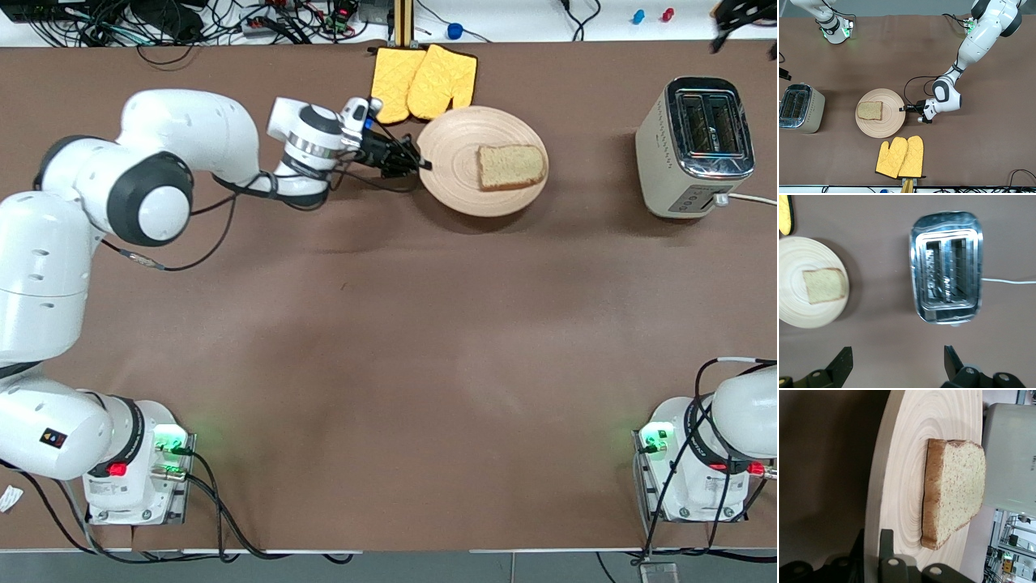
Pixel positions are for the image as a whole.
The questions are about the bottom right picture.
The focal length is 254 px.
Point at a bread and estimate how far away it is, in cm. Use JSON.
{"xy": [958, 488], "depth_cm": 28.1}
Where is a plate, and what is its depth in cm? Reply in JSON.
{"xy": [941, 415], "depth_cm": 25.6}
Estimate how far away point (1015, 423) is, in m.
0.55
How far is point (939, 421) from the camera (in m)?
0.25
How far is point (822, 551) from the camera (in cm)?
17.5
